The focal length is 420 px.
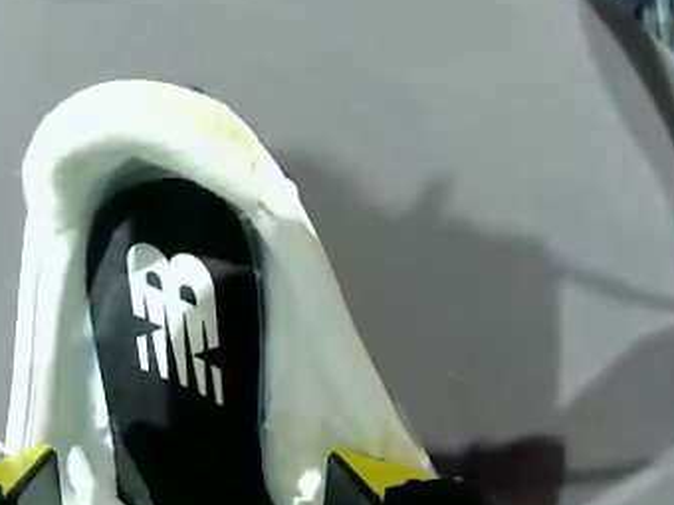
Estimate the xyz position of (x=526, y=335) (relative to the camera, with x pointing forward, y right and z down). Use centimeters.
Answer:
(21.3, 10.8, 4.1)

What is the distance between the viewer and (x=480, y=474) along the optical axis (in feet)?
0.66

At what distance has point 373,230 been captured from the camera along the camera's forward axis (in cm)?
19.7

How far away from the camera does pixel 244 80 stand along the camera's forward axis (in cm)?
19.1

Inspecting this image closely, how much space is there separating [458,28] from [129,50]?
18.8 centimetres

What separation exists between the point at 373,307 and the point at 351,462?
0.11 m

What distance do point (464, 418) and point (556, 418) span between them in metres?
0.07

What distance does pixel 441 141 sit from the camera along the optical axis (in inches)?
8.30

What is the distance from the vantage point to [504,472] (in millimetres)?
205

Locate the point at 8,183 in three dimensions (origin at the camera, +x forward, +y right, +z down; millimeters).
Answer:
(159, -157, -41)

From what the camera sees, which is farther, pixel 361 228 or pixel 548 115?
pixel 548 115

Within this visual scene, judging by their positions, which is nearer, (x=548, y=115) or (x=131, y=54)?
(x=131, y=54)

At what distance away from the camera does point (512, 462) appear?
0.21m

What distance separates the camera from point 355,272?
7.61 inches

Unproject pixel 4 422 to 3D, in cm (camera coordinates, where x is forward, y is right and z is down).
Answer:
(14.7, -16.0, 8.4)

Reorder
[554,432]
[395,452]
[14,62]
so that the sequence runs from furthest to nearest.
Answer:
[554,432] > [14,62] > [395,452]

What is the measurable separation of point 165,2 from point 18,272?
163 mm

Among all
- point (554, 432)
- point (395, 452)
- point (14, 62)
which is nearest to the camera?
point (395, 452)

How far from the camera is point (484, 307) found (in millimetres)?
208

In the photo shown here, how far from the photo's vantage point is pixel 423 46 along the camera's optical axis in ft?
0.71

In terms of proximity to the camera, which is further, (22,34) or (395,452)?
(22,34)

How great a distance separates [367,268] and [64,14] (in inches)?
8.47

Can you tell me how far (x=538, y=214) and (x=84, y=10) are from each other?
27.5 centimetres
